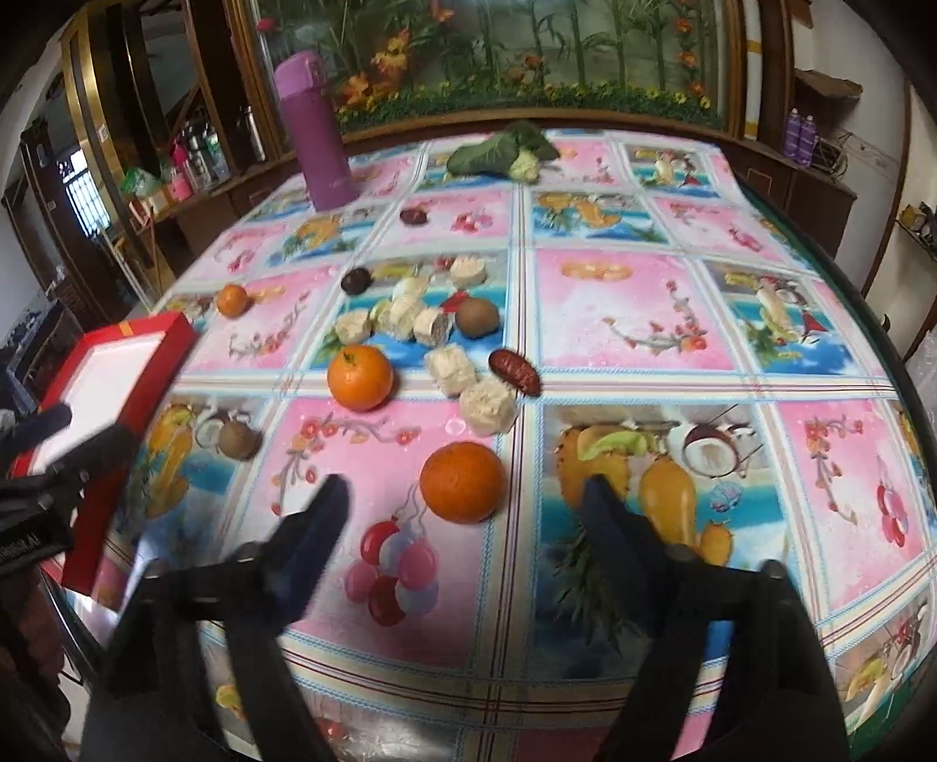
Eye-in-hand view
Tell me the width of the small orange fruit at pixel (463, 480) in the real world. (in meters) 0.032
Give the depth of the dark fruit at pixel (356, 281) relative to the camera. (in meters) 0.254
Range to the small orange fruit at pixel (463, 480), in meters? 0.126
